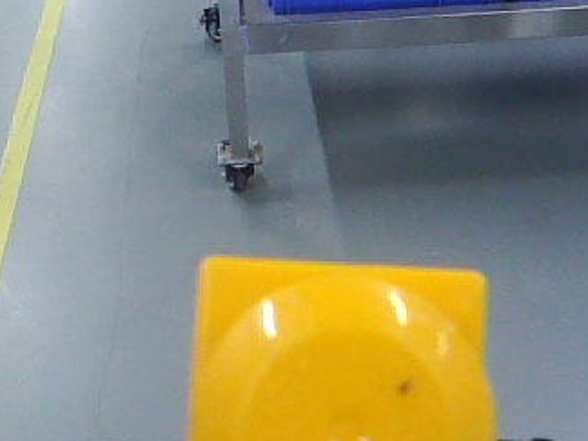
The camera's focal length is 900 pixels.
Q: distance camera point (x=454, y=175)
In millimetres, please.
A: 1979 millimetres
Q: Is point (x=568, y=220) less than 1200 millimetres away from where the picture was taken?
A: no
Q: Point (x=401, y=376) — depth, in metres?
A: 0.09 metres
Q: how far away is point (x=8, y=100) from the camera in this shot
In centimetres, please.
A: 232 centimetres
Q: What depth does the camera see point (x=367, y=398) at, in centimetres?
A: 9 centimetres
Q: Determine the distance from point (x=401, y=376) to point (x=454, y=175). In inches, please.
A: 76 inches
